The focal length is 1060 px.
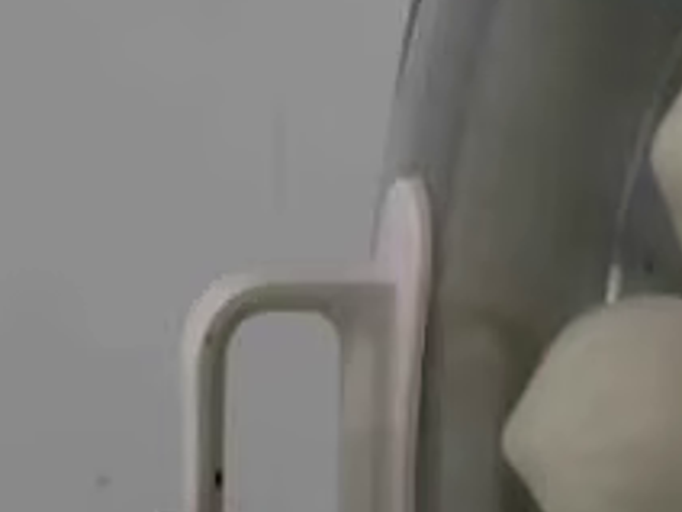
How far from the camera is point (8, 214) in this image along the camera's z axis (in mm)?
495

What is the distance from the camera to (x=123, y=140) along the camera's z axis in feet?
1.645

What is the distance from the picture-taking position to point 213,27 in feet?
1.657

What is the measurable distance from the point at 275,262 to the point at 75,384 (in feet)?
0.377

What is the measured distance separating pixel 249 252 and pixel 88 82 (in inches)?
4.43

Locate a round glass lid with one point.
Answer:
[525,178]

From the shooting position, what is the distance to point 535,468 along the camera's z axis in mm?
293

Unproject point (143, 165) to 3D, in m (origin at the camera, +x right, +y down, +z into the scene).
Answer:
(-0.096, -0.043, 0.504)

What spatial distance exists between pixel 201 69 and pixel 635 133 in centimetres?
24.5

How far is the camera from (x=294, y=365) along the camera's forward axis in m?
0.523

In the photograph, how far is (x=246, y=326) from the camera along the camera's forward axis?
51.9 centimetres

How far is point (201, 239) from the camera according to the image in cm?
51.1

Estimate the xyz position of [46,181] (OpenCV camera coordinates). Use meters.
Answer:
(-0.142, -0.036, 0.496)

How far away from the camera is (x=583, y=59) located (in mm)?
308

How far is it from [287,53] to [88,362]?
17.7cm
